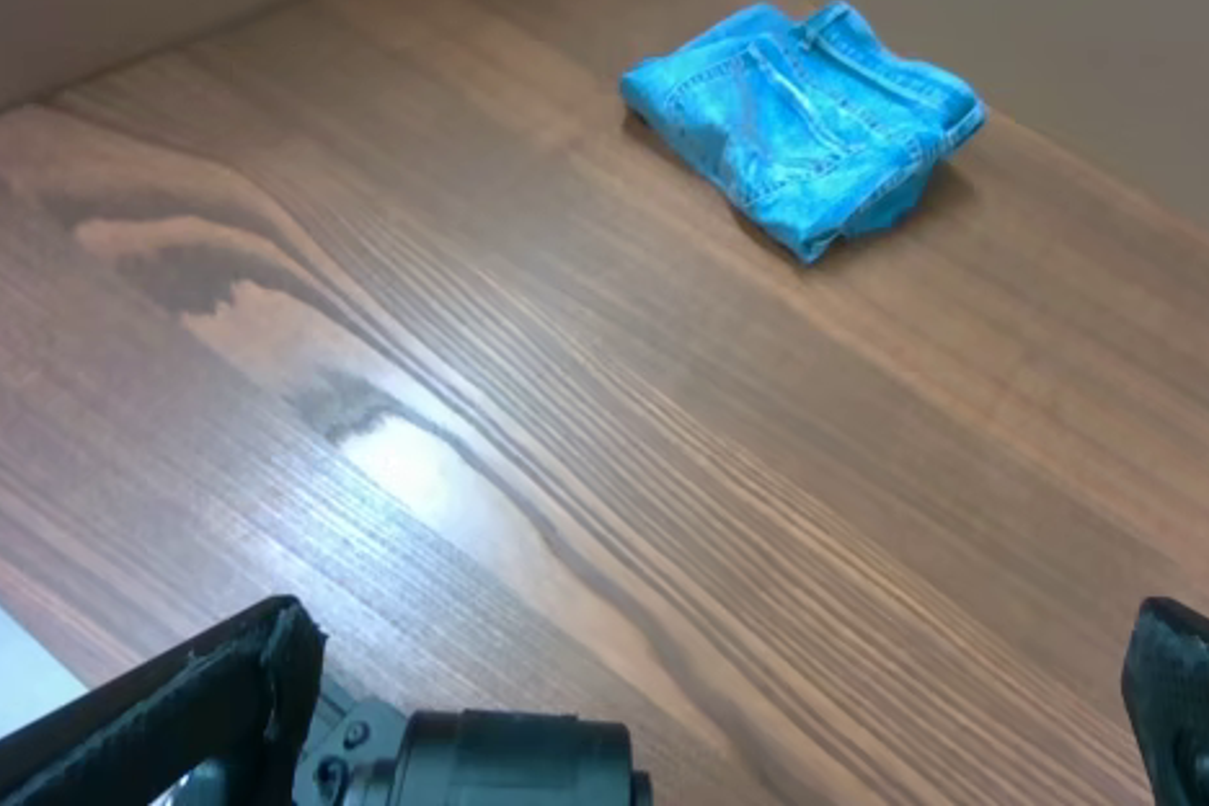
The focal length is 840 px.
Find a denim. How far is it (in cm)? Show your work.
Pixel: (815, 122)
Endpoints: (710, 28), (917, 200)
Size in the image = sqrt((917 - 710)^2 + (200 - 28)^2) = 269 px
True size: about 22.2 cm
Depth = focal length * true size / size in the image = 840 * 22.2 / 269 = 69.3 cm
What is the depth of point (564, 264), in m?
0.56
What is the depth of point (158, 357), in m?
0.46
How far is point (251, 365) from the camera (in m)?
0.47
